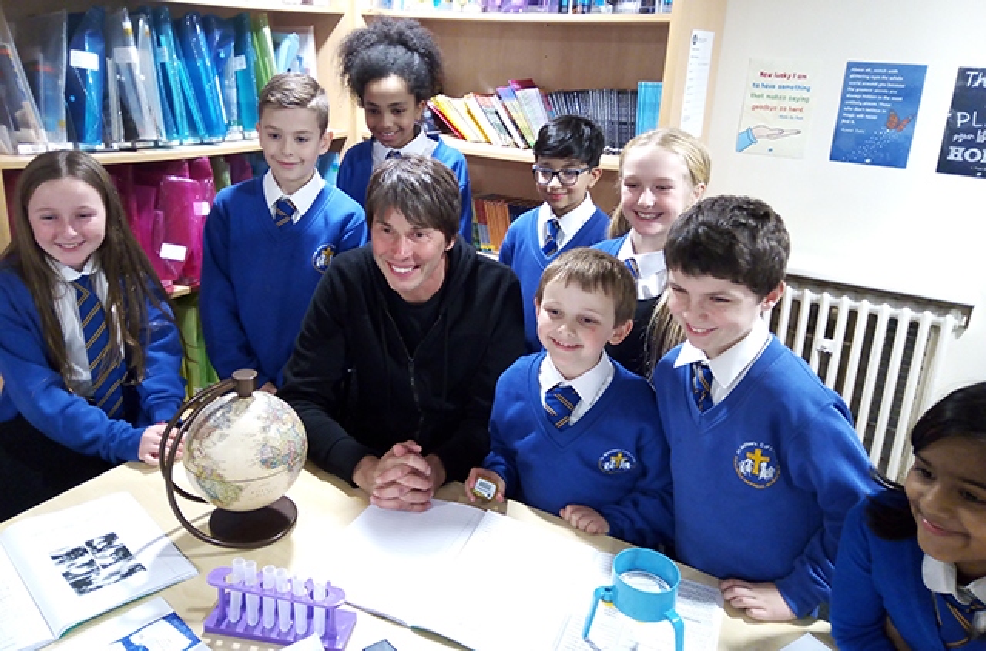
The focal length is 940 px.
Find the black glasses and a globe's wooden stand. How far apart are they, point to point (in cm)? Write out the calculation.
Black glasses: pixel (556, 173), depth ~ 229.5 cm
Globe's wooden stand: pixel (222, 519), depth ~ 156.4 cm
Gap across the image ~ 92.0 cm
Depth gap = 229.5 - 156.4 = 73.1 cm
Total distance = sqrt(gap across the image**2 + depth gap**2) = sqrt(92.0**2 + 73.1**2) = 117.5 cm
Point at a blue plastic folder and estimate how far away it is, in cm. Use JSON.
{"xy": [87, 79], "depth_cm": 236.4}
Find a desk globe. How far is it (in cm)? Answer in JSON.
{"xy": [238, 460], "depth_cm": 143.0}
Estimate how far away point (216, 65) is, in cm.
273.8
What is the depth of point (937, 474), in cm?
124.7
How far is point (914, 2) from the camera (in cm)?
264.8
